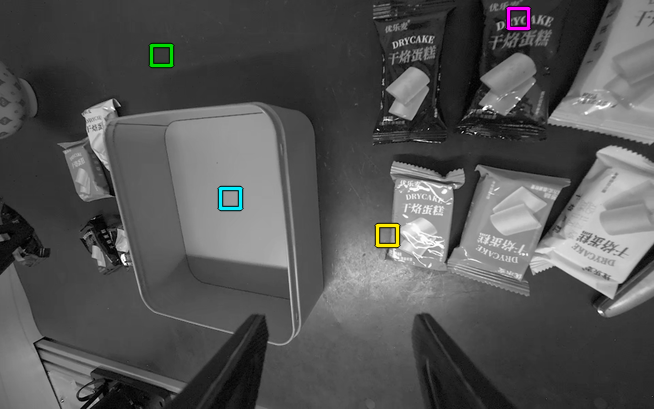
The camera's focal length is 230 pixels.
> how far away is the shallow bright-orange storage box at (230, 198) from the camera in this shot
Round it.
10 inches
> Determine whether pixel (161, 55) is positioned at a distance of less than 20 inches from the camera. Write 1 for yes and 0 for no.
1
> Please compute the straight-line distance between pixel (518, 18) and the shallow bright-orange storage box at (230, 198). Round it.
10 inches
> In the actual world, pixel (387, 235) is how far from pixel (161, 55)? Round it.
12 inches
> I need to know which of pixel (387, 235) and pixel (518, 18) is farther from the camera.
Pixel (387, 235)
